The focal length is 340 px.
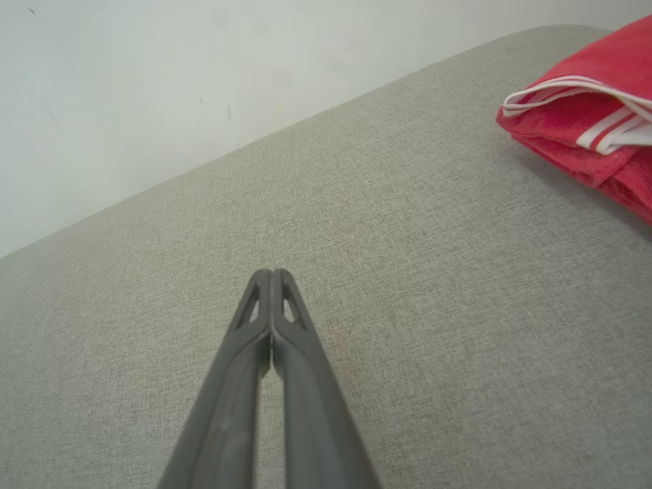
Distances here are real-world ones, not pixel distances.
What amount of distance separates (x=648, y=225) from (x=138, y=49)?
577 millimetres

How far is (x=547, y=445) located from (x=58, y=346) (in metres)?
0.306

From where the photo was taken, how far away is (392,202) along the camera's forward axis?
0.763ft

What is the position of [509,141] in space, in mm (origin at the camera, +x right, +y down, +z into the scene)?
(125, -71, 245)

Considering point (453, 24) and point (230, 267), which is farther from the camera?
point (453, 24)

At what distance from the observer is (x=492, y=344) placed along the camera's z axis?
160 millimetres

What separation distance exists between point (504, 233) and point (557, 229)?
2.5 cm

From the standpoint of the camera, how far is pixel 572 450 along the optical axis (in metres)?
0.132

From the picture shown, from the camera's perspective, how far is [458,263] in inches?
7.43

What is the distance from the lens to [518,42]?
1.248ft

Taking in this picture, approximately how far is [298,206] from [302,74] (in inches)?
13.82

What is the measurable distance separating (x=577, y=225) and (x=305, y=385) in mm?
185

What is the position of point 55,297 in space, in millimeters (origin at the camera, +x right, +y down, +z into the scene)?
(-252, 50, 280)

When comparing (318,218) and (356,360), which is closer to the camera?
(356,360)

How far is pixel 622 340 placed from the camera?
0.148m

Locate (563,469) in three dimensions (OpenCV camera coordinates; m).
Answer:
(0.087, 0.083, 0.129)

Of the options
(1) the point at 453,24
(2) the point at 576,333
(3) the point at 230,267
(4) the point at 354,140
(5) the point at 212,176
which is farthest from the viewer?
(1) the point at 453,24

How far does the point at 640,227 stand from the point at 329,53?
45.9 cm

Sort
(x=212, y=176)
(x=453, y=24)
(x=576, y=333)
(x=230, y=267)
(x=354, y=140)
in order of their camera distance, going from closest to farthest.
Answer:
(x=576, y=333) < (x=230, y=267) < (x=354, y=140) < (x=212, y=176) < (x=453, y=24)

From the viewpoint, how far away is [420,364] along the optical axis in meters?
0.161

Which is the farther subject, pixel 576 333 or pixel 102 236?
pixel 102 236

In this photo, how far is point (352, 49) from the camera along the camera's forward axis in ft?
1.671

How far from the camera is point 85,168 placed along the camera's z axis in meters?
0.541
